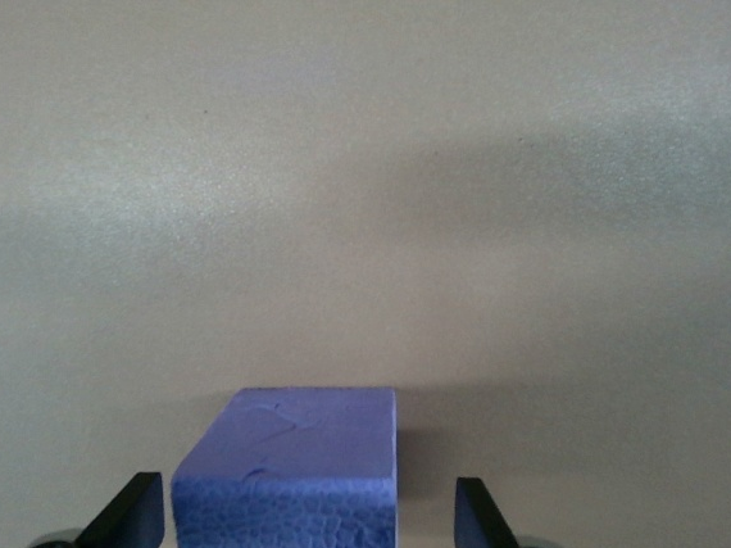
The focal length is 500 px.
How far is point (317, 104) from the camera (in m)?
0.160
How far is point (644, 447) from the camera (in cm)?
17.3
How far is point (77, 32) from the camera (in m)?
0.163
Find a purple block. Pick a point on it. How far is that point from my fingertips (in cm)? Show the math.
Where the fingertips would meet: at (310, 501), depth ≈ 16.4 cm
Purple block: at (284, 494), depth ≈ 12.1 cm
Forward = object depth - fingertip depth = 12.1 - 16.4 = -4.3 cm
Right of the fingertips ≈ -0.4 cm
Down from the fingertips ≈ -1.8 cm
Total distance = sqrt(forward^2 + right^2 + down^2) = sqrt((-4.3)^2 + (-0.4)^2 + (-1.8)^2) = 4.7 cm
